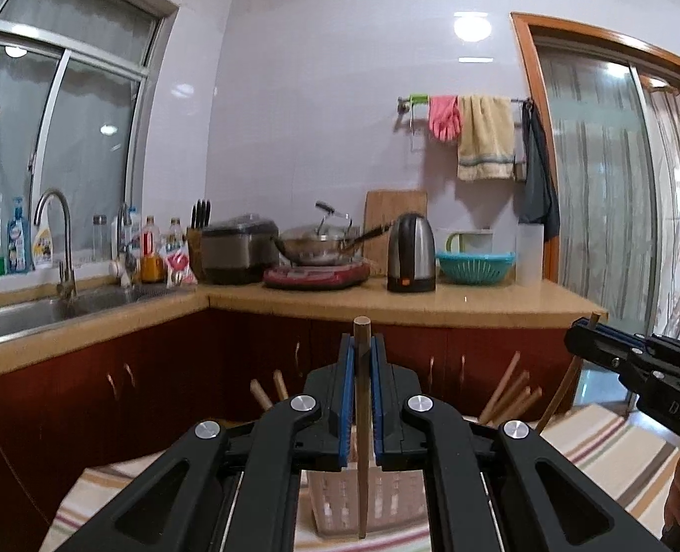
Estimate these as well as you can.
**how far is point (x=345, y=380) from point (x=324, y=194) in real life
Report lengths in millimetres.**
My estimate is 1324 mm.

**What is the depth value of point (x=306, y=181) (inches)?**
Roughly 54.2 in.

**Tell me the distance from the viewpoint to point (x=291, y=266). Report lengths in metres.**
The camera is 1.029 m from point (x=291, y=266).

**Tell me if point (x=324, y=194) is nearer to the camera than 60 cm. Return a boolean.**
False

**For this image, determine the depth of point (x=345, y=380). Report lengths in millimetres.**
It's about 93 mm away.

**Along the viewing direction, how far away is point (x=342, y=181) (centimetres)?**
131.8 cm or so.

